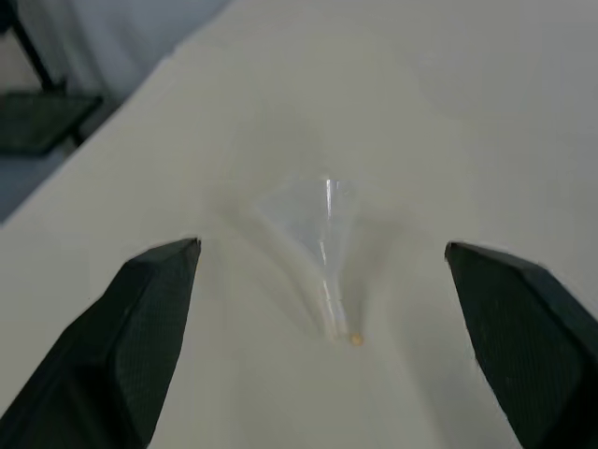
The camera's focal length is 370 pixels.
[INFO] deeper object, the surface at (342, 353) vs the surface at (476, 326): The surface at (342, 353)
[INFO] deeper object, the surface at (510, 417) vs the surface at (15, 163): The surface at (15, 163)
[INFO] the surface at (112, 292) z-depth: 6.6 centimeters
